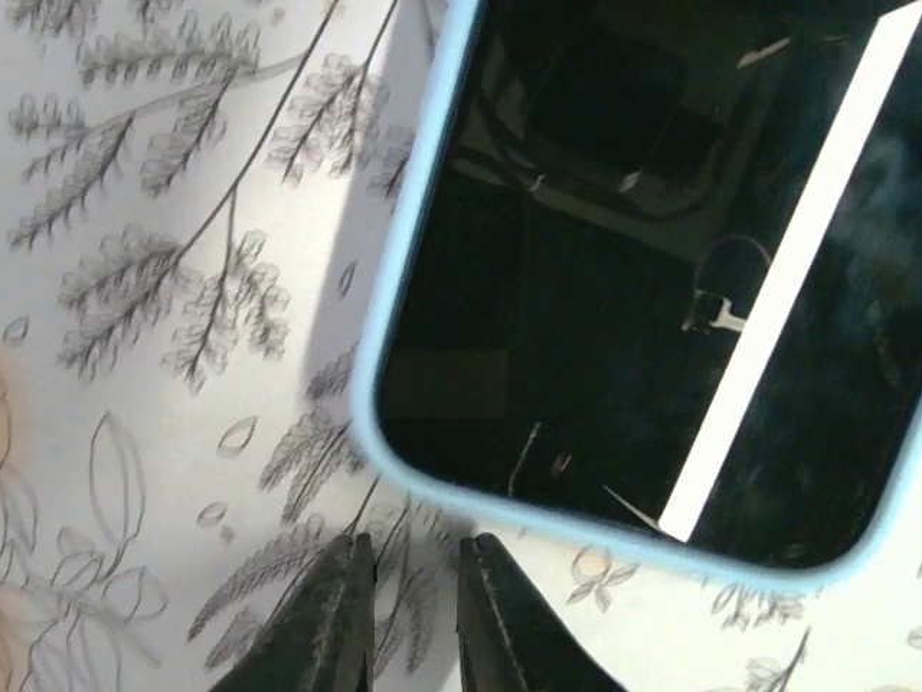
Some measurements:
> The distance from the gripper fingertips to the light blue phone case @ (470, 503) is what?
15 millimeters
